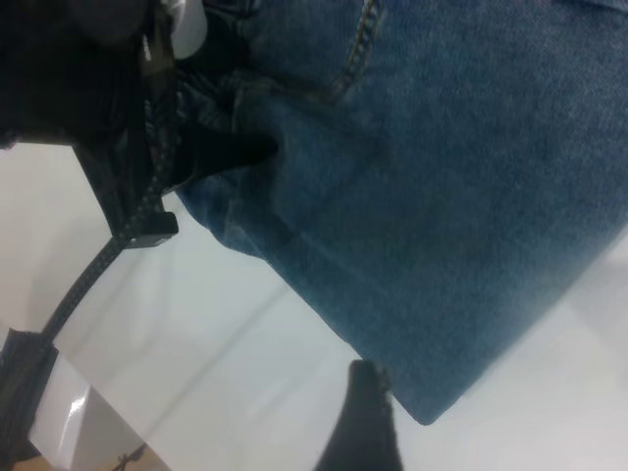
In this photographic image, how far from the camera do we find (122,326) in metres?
0.45

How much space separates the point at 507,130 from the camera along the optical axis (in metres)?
0.27

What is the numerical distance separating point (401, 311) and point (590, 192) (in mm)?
100

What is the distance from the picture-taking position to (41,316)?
51.2 centimetres

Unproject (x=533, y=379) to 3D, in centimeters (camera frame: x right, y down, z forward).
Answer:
(10.2, 6.3, 27.3)

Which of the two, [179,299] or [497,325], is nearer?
[497,325]

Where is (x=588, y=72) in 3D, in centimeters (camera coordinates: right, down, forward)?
(11.5, -7.0, 24.8)

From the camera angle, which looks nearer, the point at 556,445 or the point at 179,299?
the point at 556,445

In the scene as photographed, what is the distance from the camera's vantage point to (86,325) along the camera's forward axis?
1.560ft

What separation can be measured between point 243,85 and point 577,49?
174 mm

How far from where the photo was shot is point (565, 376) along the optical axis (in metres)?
0.27

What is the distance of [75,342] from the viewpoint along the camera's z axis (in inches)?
19.13

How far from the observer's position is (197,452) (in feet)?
1.36

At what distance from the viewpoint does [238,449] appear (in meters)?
0.39

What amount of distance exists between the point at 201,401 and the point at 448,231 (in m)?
0.22

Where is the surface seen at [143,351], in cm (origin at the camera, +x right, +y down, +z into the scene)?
(-12.0, 8.1, 43.7)

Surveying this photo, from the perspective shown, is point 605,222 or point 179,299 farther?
point 179,299

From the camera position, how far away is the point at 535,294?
26.5 centimetres

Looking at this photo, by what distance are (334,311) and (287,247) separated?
45mm

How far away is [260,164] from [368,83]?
2.89 inches

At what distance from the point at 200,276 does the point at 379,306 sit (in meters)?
0.14
